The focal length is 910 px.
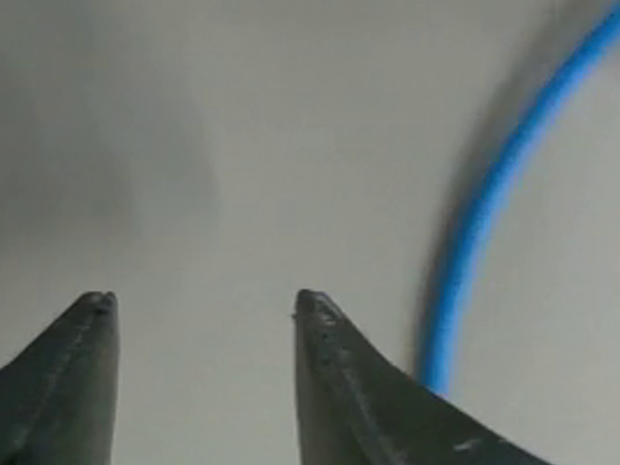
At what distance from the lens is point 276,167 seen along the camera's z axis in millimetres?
175

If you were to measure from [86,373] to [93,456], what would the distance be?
1.4 cm

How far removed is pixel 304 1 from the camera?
16.4 centimetres

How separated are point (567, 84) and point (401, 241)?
0.05 m

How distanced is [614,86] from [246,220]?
0.09 metres

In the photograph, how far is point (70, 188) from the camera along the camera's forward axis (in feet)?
0.51

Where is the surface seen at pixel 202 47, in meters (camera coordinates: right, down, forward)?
(-0.019, -0.033, 0.157)

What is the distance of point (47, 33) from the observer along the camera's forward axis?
0.466 ft

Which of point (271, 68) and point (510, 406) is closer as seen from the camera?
point (271, 68)

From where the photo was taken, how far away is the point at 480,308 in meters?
0.22

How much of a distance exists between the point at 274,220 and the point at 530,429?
10.9 cm

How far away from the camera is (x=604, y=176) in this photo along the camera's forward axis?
0.732 feet

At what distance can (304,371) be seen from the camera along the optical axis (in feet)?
0.45

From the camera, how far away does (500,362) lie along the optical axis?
232 millimetres

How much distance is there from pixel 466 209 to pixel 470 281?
1.9 centimetres

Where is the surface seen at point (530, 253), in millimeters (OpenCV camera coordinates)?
(51, 5, 221)

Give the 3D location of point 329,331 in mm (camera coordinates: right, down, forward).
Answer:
(2, 13, 125)

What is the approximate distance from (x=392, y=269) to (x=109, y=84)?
0.08 meters

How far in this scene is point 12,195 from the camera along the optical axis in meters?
0.15
